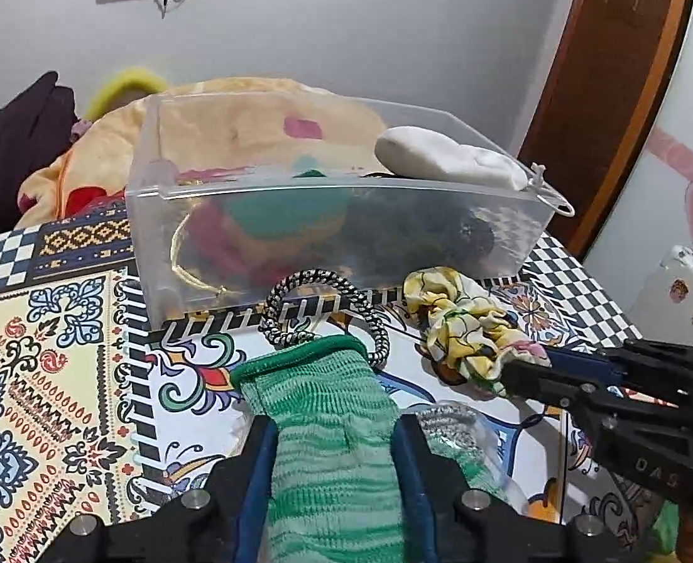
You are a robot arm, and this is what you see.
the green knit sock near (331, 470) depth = 9.8 centimeters
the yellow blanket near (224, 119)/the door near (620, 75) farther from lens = the door
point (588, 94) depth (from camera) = 167.5 centimeters
